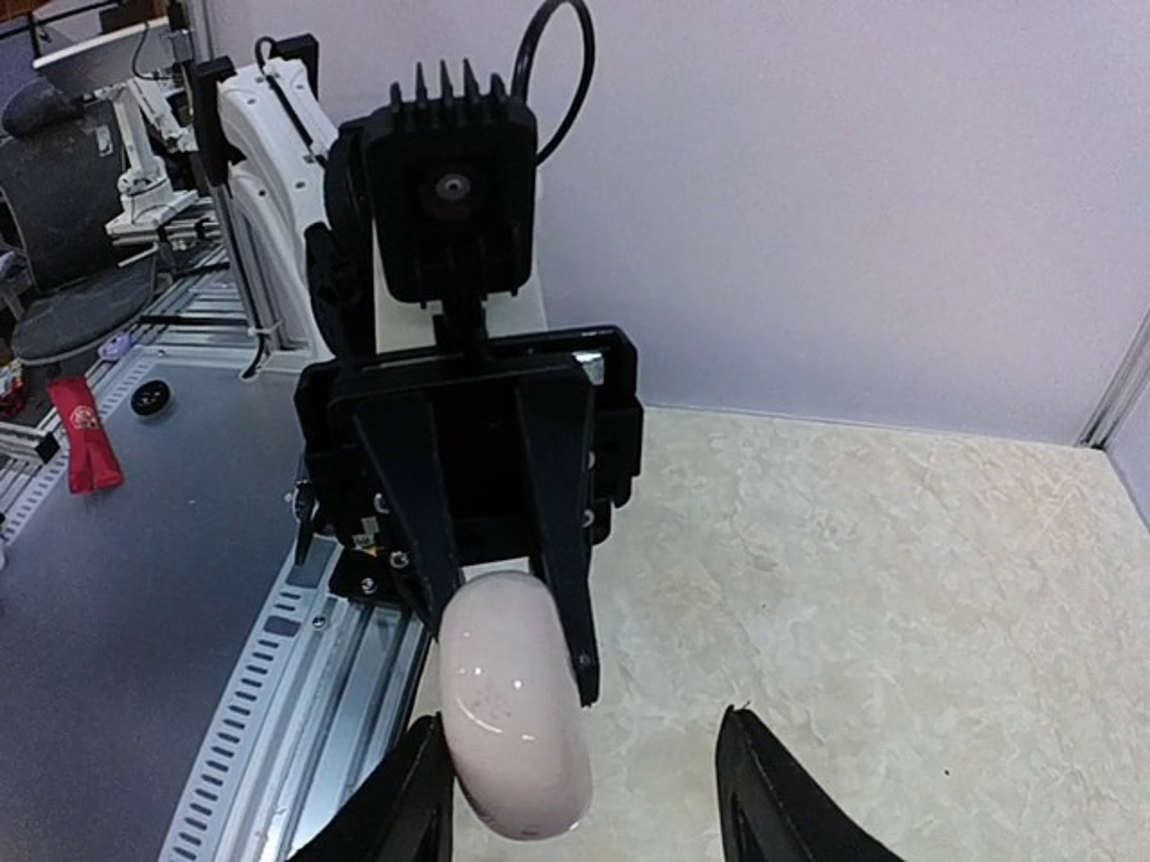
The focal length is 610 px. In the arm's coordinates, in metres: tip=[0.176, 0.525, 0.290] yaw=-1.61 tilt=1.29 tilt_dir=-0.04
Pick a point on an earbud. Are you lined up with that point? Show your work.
Earbud: at (513, 726)
Going straight down, the gripper lands at: (585, 744)
Error right in the image: about -0.011 m
Error up in the image: about -0.002 m
Image right, in the arm's axes = (cos(yaw), sin(yaw)) = (cos(-1.61), sin(-1.61)) = (-0.039, -0.999)
Image up, in the arm's axes = (-sin(yaw), cos(yaw)) = (0.999, -0.039)
Move = error right * image right + error up * image up = -0.011 * (-0.039, -0.999) + (-0.002) * (0.999, -0.039) = (-0.002, 0.011) m
Target = tip + move = (0.176, 0.525) + (-0.002, 0.011) = (0.174, 0.536) m
Length of the move = sqrt((-0.002)^2 + 0.011^2) = 0.011 m
Lined up (within 0.02 m)? 0.011 < 0.02, so yes
